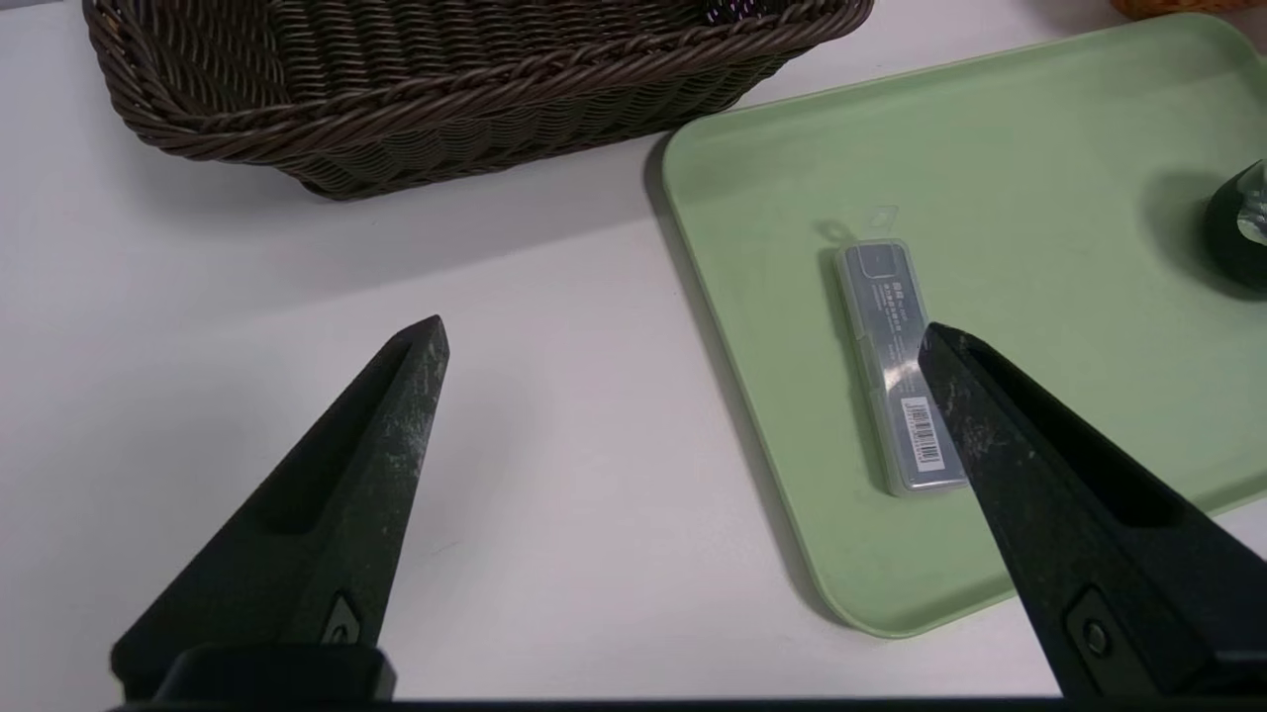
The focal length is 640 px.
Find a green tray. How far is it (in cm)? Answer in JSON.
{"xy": [1049, 151], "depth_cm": 36.3}
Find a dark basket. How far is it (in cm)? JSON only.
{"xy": [380, 95], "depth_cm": 22.7}
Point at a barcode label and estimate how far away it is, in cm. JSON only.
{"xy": [922, 431], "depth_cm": 29.0}
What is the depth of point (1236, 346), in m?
0.33
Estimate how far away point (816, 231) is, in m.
0.33
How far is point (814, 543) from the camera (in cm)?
28.4
